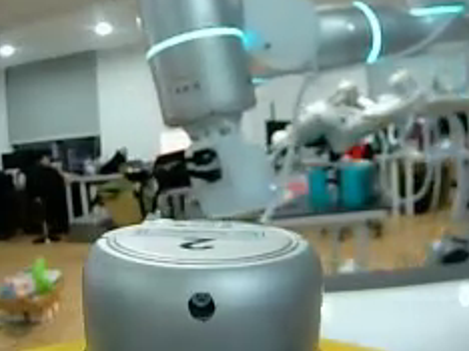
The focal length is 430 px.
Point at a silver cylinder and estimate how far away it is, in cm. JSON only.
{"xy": [189, 1], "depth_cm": 38.2}
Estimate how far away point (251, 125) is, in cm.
513.5
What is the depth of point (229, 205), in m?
0.390
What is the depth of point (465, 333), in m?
0.483
